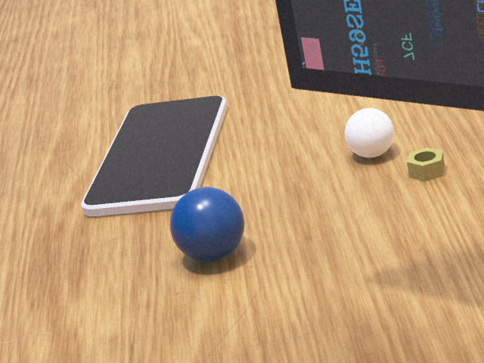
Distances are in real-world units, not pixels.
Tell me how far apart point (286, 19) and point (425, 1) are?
0.072 meters

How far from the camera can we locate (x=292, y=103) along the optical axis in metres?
0.811

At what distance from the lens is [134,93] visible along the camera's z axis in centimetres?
88.1

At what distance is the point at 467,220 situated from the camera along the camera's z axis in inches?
25.06

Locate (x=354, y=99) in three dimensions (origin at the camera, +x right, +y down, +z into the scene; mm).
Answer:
(74, -54, 799)

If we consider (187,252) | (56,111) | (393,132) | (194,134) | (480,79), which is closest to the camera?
(480,79)

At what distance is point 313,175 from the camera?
71.4cm

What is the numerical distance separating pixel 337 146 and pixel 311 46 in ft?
0.704

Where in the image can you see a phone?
(156,156)

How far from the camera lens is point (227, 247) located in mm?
632

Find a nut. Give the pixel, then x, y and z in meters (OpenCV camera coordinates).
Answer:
(426, 164), at (0.103, -0.010, 0.678)

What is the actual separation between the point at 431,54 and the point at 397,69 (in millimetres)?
19

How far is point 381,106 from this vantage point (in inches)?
30.77

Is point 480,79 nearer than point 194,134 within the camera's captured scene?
Yes

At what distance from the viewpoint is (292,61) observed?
1.787 feet

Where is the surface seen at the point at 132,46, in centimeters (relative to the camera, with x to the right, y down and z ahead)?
(-8.7, -10.8, 97.0)

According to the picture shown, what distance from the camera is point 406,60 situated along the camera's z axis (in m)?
0.506

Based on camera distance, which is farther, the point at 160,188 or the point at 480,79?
the point at 160,188

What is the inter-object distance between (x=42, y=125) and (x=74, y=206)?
13.9 centimetres
